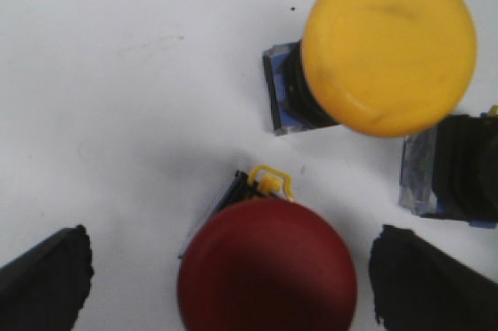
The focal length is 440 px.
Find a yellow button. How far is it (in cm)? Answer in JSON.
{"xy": [389, 37], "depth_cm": 9.5}
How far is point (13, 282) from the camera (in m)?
0.08
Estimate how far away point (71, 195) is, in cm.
16.3
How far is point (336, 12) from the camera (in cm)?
9.5
